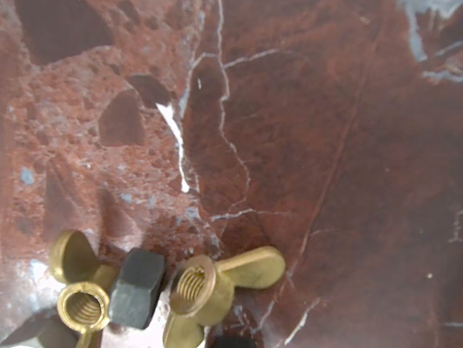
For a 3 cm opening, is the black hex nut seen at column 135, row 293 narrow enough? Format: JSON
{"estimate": true}
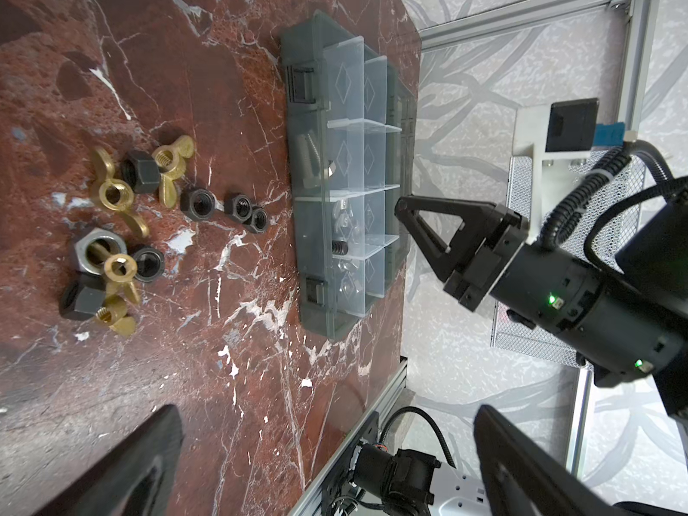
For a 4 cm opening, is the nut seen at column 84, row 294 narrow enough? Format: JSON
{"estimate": true}
